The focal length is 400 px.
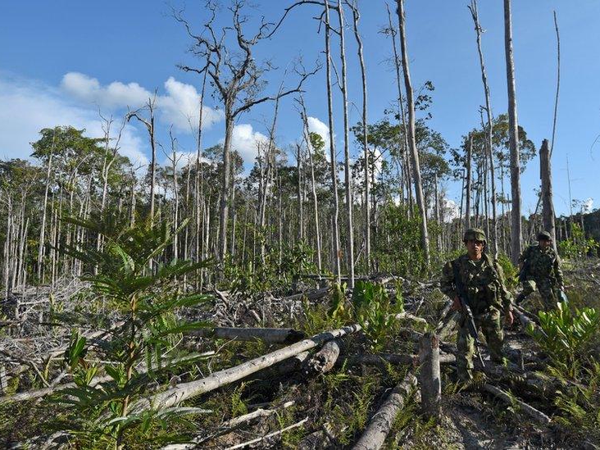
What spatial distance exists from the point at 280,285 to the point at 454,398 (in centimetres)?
642

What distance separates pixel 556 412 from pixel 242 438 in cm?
285

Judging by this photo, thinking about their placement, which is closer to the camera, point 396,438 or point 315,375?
point 396,438

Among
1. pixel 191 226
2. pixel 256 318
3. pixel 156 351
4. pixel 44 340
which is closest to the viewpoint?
pixel 156 351

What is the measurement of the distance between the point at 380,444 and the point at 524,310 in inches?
156

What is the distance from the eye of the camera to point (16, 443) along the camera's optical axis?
8.51 ft

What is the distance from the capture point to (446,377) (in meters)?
4.15

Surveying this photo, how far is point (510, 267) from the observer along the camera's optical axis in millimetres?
8074

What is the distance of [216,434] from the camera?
3044 millimetres

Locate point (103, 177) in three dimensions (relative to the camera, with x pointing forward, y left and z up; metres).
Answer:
(23.84, 11.12, 2.71)

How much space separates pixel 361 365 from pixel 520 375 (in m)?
1.61

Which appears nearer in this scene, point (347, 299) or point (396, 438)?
point (396, 438)

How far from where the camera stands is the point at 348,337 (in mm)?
5006

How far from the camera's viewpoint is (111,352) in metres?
2.31

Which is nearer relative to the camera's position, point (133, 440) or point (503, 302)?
point (133, 440)

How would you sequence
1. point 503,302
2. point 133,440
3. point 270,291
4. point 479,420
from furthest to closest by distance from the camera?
point 270,291
point 503,302
point 479,420
point 133,440

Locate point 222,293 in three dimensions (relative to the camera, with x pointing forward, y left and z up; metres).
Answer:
(7.34, 1.37, -1.22)

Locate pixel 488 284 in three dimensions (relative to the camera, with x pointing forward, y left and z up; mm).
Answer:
(4390, -2142, -669)

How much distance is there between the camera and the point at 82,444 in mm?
2483

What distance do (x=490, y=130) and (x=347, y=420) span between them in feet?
51.3

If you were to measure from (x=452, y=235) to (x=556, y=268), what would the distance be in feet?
88.3

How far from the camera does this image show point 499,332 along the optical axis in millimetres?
4317

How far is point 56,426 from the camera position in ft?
7.23
